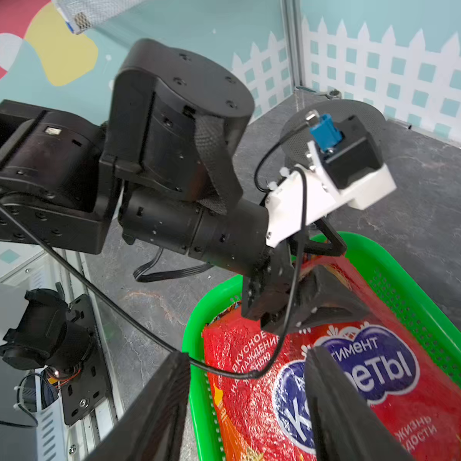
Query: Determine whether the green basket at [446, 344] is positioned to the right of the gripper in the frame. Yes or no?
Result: yes
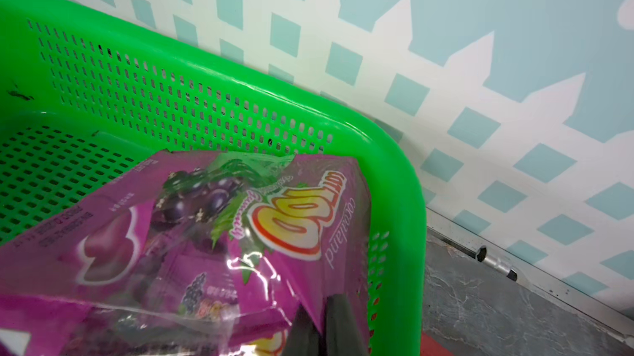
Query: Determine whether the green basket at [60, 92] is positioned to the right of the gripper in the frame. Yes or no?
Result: no
